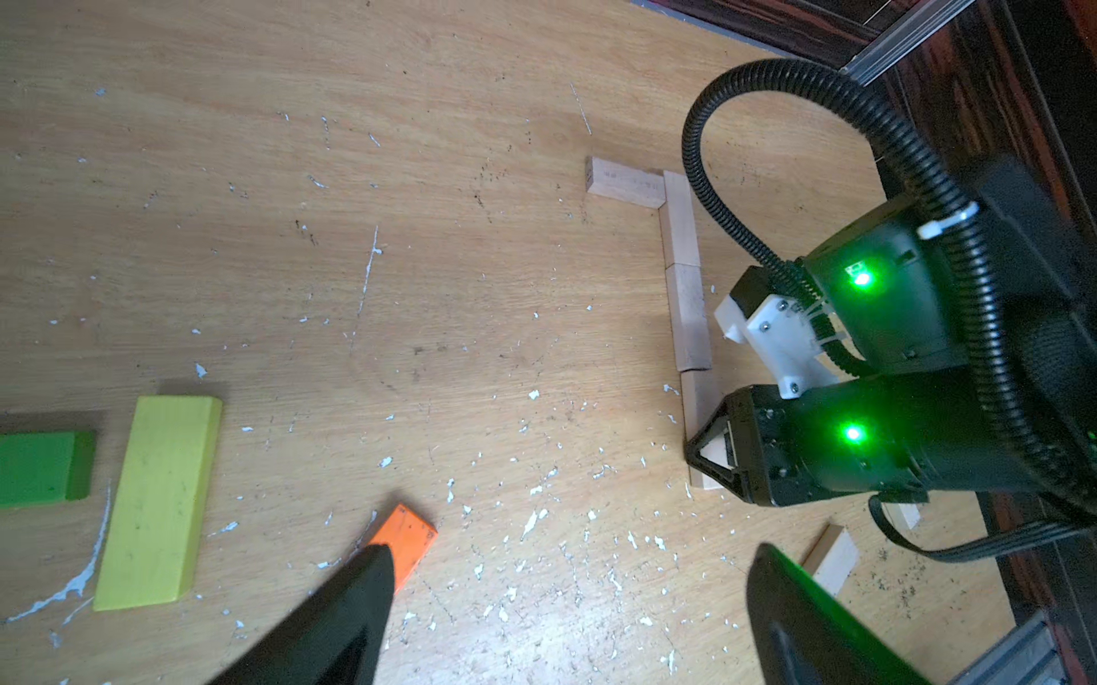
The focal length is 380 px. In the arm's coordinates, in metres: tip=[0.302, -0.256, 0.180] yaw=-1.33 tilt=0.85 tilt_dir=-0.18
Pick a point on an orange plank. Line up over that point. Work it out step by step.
Orange plank: at (407, 536)
Going straight down, the gripper lands at: (451, 504)
Error right in the image: about -0.025 m
Error up in the image: about -0.014 m
Image right, in the arm's axes = (cos(yaw), sin(yaw)) = (cos(-1.33), sin(-1.33)) = (0.238, -0.971)
Image up, in the arm's axes = (-sin(yaw), cos(yaw)) = (0.971, 0.238)
Move = error right * image right + error up * image up = -0.025 * (0.238, -0.971) + (-0.014) * (0.971, 0.238) = (-0.020, 0.021) m
Target = tip + move = (0.302, -0.256) + (-0.020, 0.021) = (0.282, -0.235) m
Distance to move = sqrt((-0.020)^2 + 0.021^2) = 0.029 m
Lined up before the move (within 0.02 m)? 0.029 >= 0.02, so no
